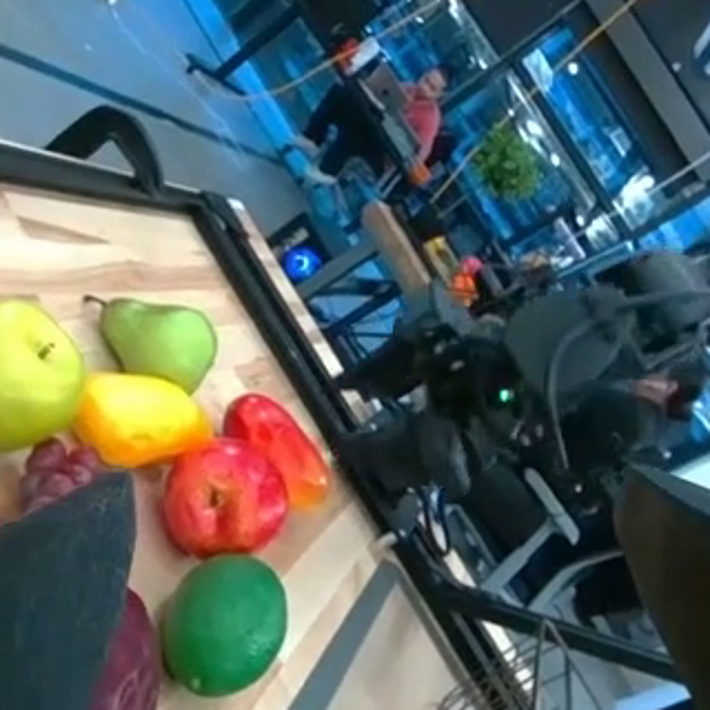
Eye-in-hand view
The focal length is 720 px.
If things can only be pushed rightward in the camera's view, which of the red fruit located at 227,500 or the green apple should be pushed to widen the gap between them?
1: the green apple 2: the red fruit
-> 2
After rotating the image a quarter turn to the right, would the green pear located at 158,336 sit above or below the green apple?
1: below 2: above
-> 1
Suppose a hand presses on the camera-view left side of the green pear and shoves it sideways; will the green pear go away from the gripper or toward the gripper?
1: away from the gripper 2: toward the gripper
-> 2
Which side of the red fruit located at 227,500 do I nudge, right or left, so it ends up farther from the middle of the image?
1: left 2: right
-> 2
If pixels are streamed from the bottom row upward, does the red fruit located at 227,500 arrive after the green pear?
1: no 2: yes
-> 1
